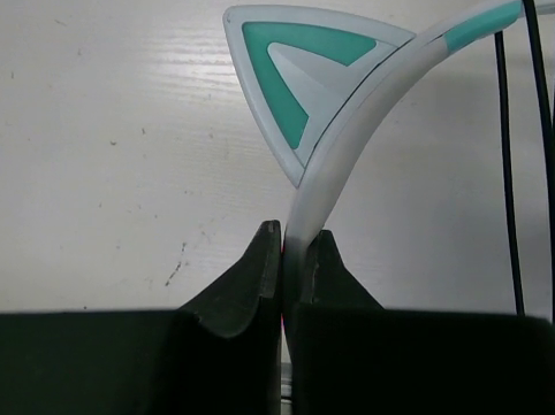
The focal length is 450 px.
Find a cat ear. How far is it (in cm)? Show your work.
Position in the image: (301, 59)
Opposite edges: (226, 10), (345, 102)
Size in pixels = √((345 - 226)² + (102 - 10)²) = 150 px
Physical size ≈ 4.0 cm
Depth = focal length · physical size / size in pixels = 450 · 4.0 / 150 = 12.0 cm
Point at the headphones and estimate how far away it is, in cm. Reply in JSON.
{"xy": [324, 74], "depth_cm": 12.3}
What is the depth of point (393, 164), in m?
0.314
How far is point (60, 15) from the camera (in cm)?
31.9
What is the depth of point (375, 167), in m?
0.316
